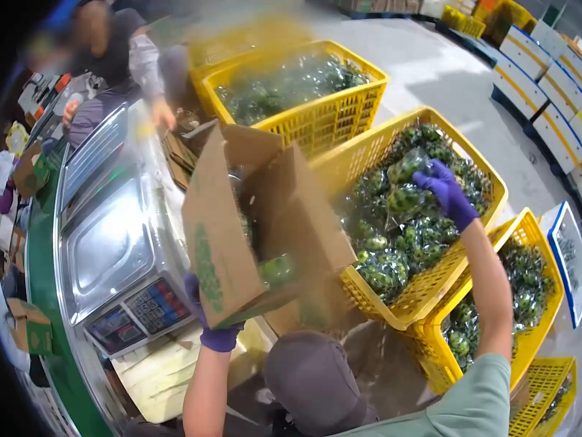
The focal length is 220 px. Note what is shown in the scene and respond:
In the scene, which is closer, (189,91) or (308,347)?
(308,347)

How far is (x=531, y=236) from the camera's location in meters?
0.440

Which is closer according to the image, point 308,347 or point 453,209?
point 308,347

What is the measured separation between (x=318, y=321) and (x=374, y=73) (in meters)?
0.888

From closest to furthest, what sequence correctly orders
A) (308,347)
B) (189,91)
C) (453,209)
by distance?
(308,347)
(453,209)
(189,91)

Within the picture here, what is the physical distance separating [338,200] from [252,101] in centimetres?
45.2

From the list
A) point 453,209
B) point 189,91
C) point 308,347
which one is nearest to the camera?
point 308,347

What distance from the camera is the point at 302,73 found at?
685mm

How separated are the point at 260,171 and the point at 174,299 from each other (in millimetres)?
265

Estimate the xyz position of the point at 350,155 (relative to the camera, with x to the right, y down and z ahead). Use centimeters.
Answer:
(15.5, -16.8, 56.5)

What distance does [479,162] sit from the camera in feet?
1.693

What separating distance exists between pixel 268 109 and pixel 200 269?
604 millimetres

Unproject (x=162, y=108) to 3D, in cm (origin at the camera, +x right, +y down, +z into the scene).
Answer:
(-50.6, -41.1, 67.2)

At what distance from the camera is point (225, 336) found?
1.026 feet

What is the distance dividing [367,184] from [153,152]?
25.84 inches

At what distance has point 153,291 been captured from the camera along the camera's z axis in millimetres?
315

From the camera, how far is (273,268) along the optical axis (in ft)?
0.921

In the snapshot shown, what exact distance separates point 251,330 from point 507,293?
50.1cm

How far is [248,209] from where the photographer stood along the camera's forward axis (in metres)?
0.399

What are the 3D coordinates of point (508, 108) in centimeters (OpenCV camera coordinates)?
(182.3, -100.6, 104.4)

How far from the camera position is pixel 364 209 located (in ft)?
2.228

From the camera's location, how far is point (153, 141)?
1.854 ft
